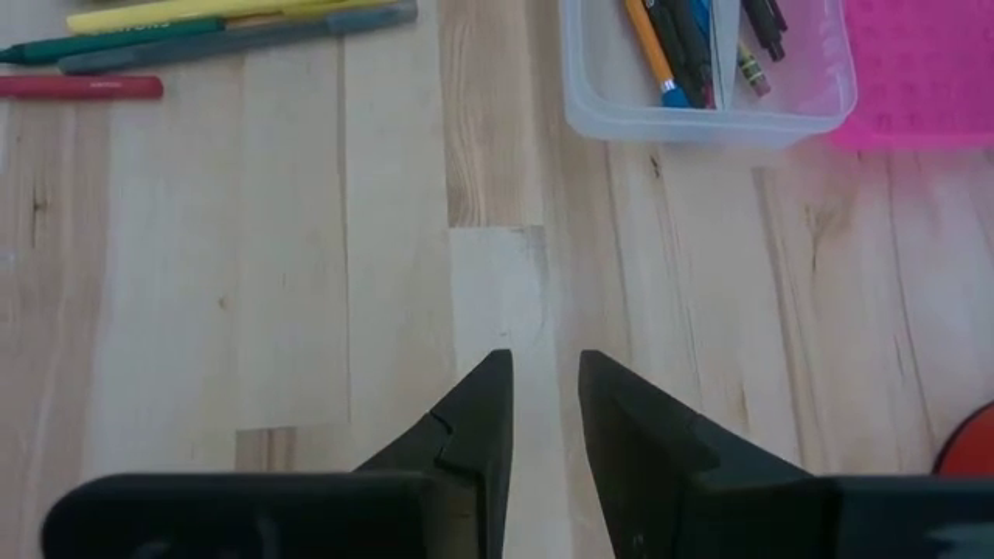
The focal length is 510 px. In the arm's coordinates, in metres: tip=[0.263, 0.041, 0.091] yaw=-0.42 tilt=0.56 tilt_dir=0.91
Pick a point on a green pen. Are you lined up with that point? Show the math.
Green pen: at (39, 53)
Spot straight below the gripper: (486, 374)
Error right in the image ≈ -0.188 m
Error up in the image ≈ 0.130 m
Image right, in the arm's axes = (cos(yaw), sin(yaw)) = (cos(-0.42), sin(-0.42)) = (0.913, -0.408)
Image up, in the arm's axes = (-sin(yaw), cos(yaw)) = (0.408, 0.913)
Move = error right × image right + error up × image up = -0.188 × (0.913, -0.408) + 0.130 × (0.408, 0.913) = (-0.119, 0.195) m
New position = tip + move = (0.263, 0.041) + (-0.119, 0.195) = (0.144, 0.236) m
Distance to move = √((-0.119)² + 0.195²) = 0.228 m
Lined up (within 0.02 m)? 0.228 ≥ 0.02, so no
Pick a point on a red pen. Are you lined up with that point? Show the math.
Red pen: at (56, 87)
Spot straight below the gripper: (486, 374)
Error right in the image ≈ -0.179 m
Error up in the image ≈ 0.115 m
Image right, in the arm's axes = (cos(yaw), sin(yaw)) = (cos(-0.42), sin(-0.42)) = (0.913, -0.408)
Image up, in the arm's axes = (-sin(yaw), cos(yaw)) = (0.408, 0.913)
Move = error right × image right + error up × image up = -0.179 × (0.913, -0.408) + 0.115 × (0.408, 0.913) = (-0.117, 0.178) m
New position = tip + move = (0.263, 0.041) + (-0.117, 0.178) = (0.146, 0.219) m
Distance to move = √((-0.117)² + 0.178²) = 0.213 m
Lined up (within 0.02 m)? 0.213 ≥ 0.02, so no
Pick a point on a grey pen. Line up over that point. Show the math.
Grey pen: at (229, 41)
Spot straight below the gripper: (486, 374)
Error right in the image ≈ -0.115 m
Error up in the image ≈ 0.143 m
Image right, in the arm's axes = (cos(yaw), sin(yaw)) = (cos(-0.42), sin(-0.42)) = (0.913, -0.408)
Image up, in the arm's axes = (-sin(yaw), cos(yaw)) = (0.408, 0.913)
Move = error right × image right + error up × image up = -0.115 × (0.913, -0.408) + 0.143 × (0.408, 0.913) = (-0.047, 0.177) m
New position = tip + move = (0.263, 0.041) + (-0.047, 0.177) = (0.216, 0.218) m
Distance to move = √((-0.047)² + 0.177²) = 0.183 m
Already lined up (within 0.02 m)? 0.183 ≥ 0.02, so no
